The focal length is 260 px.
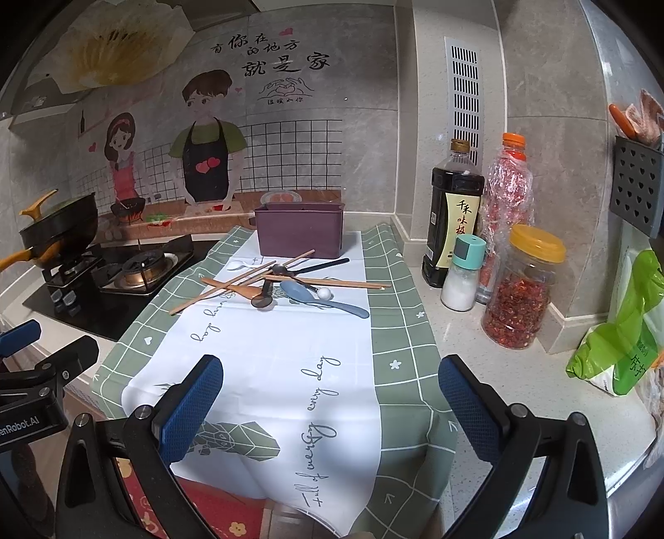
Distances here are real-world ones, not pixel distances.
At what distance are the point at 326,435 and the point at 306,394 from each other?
6.3 cm

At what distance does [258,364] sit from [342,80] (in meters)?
0.66

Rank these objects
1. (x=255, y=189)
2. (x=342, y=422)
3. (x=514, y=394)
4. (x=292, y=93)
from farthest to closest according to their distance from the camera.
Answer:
(x=255, y=189) → (x=292, y=93) → (x=514, y=394) → (x=342, y=422)

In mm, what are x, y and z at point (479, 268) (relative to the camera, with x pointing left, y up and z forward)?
(-227, 20, 346)

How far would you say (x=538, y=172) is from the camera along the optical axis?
11.64 inches

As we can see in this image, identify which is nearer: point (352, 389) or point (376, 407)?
point (376, 407)

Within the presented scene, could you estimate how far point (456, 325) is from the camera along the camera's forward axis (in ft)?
1.16

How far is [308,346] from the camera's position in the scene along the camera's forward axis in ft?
1.05

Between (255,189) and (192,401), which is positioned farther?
(255,189)

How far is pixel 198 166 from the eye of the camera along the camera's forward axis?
0.63m

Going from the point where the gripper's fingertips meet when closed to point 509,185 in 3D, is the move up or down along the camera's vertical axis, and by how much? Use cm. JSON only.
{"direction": "up", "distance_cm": 17.8}

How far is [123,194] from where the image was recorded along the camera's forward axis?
0.67m

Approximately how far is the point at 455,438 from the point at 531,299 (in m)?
0.20

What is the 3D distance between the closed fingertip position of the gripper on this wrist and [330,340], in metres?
0.20

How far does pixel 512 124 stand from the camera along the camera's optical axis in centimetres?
33.1

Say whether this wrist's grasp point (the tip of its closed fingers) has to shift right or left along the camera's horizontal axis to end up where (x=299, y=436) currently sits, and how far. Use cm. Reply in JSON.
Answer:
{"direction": "left", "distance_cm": 2.8}

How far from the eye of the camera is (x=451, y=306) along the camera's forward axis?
38.3 centimetres

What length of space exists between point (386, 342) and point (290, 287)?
0.607ft

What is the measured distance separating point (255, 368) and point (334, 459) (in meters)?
0.15

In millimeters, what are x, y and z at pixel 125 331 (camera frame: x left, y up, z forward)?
(348, -84, 323)

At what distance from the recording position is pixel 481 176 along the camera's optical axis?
346 mm

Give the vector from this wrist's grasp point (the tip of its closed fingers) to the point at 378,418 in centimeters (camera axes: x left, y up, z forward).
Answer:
(-4.2, -8.7, 7.4)

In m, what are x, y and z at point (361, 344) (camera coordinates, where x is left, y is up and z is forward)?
(-0.039, -0.081, 0.321)

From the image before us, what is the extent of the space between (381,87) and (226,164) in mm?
469

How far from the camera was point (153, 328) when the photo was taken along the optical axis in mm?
322

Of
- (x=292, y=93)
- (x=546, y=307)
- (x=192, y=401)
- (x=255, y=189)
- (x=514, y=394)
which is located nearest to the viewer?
(x=192, y=401)

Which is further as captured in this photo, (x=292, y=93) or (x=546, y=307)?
(x=292, y=93)
